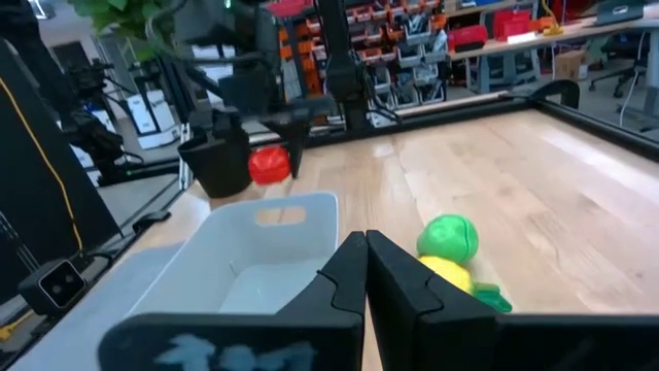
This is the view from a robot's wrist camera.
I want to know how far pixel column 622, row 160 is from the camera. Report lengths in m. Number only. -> 0.45
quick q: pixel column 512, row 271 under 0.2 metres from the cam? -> no
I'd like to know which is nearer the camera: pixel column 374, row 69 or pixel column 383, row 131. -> pixel column 383, row 131
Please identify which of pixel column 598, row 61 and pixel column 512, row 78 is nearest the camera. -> pixel column 512, row 78
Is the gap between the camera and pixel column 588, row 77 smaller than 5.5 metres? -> yes
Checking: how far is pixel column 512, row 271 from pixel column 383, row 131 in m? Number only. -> 0.48
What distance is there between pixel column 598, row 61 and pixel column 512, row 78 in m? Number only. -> 1.35
